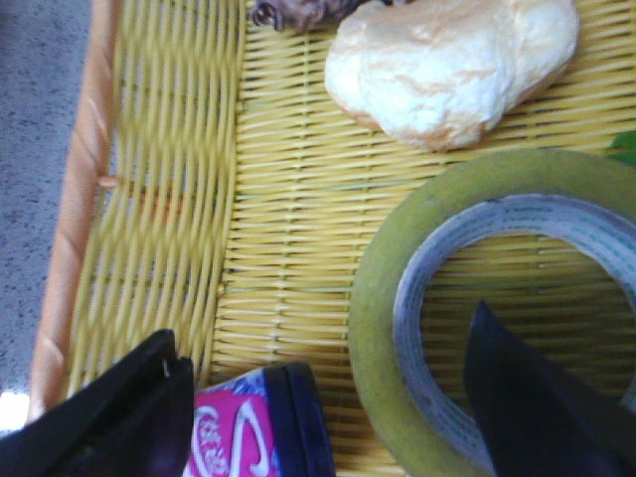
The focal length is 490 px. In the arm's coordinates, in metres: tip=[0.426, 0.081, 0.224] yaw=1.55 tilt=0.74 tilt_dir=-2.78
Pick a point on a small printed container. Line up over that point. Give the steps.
Small printed container: at (259, 421)
Going straight down, the gripper lands at: (371, 366)
Error right in the image: about -0.039 m
Error up in the image: about -0.017 m
Image right, in the arm's axes = (cos(yaw), sin(yaw)) = (cos(1.55), sin(1.55)) = (0.021, 1.000)
Image up, in the arm's axes = (-sin(yaw), cos(yaw)) = (-1.000, 0.021)
Move = error right * image right + error up * image up = -0.039 * (0.021, 1.000) + (-0.017) * (-1.000, 0.021) = (0.016, -0.039) m
New position = tip + move = (0.426, 0.081) + (0.016, -0.039) = (0.442, 0.042) m
Distance to move = sqrt(0.016^2 + (-0.039)^2) = 0.042 m
Already lined up (within 0.02 m)? 0.042 >= 0.02, so no
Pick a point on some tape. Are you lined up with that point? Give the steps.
Tape: at (574, 198)
Going straight down, the gripper lands at: (371, 366)
Error right in the image: about 0.065 m
Error up in the image: about 0.046 m
Image right, in the arm's axes = (cos(yaw), sin(yaw)) = (cos(1.55), sin(1.55)) = (0.021, 1.000)
Image up, in the arm's axes = (-sin(yaw), cos(yaw)) = (-1.000, 0.021)
Move = error right * image right + error up * image up = 0.065 * (0.021, 1.000) + 0.046 * (-1.000, 0.021) = (-0.045, 0.066) m
New position = tip + move = (0.426, 0.081) + (-0.045, 0.066) = (0.381, 0.147) m
Distance to move = sqrt((-0.045)^2 + 0.066^2) = 0.080 m
Lined up (within 0.02 m)? 0.080 >= 0.02, so no
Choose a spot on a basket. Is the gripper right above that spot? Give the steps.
Basket: at (226, 198)
Going straight down, the gripper lands at: (371, 366)
Error right in the image: about -0.079 m
Error up in the image: about 0.083 m
Image right, in the arm's axes = (cos(yaw), sin(yaw)) = (cos(1.55), sin(1.55)) = (0.021, 1.000)
Image up, in the arm's axes = (-sin(yaw), cos(yaw)) = (-1.000, 0.021)
Move = error right * image right + error up * image up = -0.079 * (0.021, 1.000) + 0.083 * (-1.000, 0.021) = (-0.085, -0.077) m
New position = tip + move = (0.426, 0.081) + (-0.085, -0.077) = (0.341, 0.004) m
Distance to move = sqrt((-0.085)^2 + (-0.077)^2) = 0.115 m
Lined up (within 0.02 m)? 0.115 >= 0.02, so no
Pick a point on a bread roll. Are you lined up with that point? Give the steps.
Bread roll: at (429, 72)
Going straight down, the gripper lands at: (371, 366)
Error right in the image: about 0.028 m
Error up in the image: about 0.099 m
Image right, in the arm's axes = (cos(yaw), sin(yaw)) = (cos(1.55), sin(1.55)) = (0.021, 1.000)
Image up, in the arm's axes = (-sin(yaw), cos(yaw)) = (-1.000, 0.021)
Move = error right * image right + error up * image up = 0.028 * (0.021, 1.000) + 0.099 * (-1.000, 0.021) = (-0.098, 0.030) m
New position = tip + move = (0.426, 0.081) + (-0.098, 0.030) = (0.328, 0.111) m
Distance to move = sqrt((-0.098)^2 + 0.030^2) = 0.102 m
Lined up (within 0.02 m)? 0.102 >= 0.02, so no
